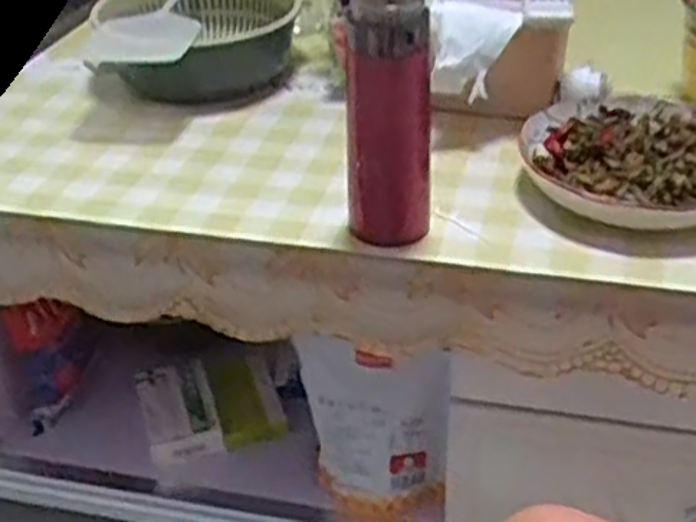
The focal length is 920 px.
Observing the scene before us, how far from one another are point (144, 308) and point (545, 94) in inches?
18.59

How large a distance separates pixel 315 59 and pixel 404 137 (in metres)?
0.435

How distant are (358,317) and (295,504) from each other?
33.5cm

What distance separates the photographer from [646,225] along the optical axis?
76.6cm

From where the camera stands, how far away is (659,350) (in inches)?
29.14

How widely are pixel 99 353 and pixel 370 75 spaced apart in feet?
2.018

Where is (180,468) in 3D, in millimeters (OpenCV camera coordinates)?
(-190, 236, 1050)

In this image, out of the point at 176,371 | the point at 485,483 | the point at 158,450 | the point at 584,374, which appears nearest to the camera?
the point at 584,374

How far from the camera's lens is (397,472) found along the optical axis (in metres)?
0.956

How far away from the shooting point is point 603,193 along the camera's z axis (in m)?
0.769

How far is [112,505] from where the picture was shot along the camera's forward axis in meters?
1.085

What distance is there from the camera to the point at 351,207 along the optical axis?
77.5 centimetres

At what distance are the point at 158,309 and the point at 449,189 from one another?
0.288 m

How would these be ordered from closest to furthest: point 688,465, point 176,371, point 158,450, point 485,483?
point 688,465, point 485,483, point 158,450, point 176,371

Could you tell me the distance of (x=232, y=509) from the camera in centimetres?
104.5

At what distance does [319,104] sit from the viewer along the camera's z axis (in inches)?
39.80

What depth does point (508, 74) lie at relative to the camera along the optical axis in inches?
39.43

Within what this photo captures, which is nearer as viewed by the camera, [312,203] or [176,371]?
[312,203]

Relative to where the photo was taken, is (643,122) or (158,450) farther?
(158,450)

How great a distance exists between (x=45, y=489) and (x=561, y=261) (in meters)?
0.705

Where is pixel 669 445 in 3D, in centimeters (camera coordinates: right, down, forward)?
(29.6, 16.9, 83.3)

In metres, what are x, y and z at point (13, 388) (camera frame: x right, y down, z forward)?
(-0.392, 0.150, 1.090)

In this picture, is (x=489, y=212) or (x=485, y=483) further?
(x=485, y=483)
